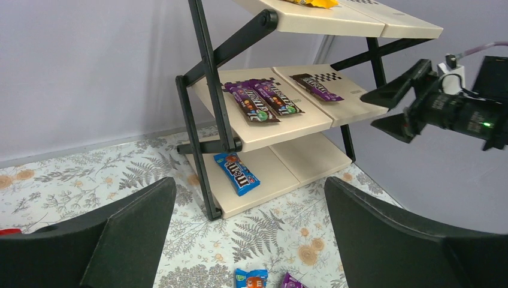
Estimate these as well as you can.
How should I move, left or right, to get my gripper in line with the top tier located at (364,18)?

Right.

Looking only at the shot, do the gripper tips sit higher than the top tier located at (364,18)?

No.

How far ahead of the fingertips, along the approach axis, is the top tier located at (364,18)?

35 cm.

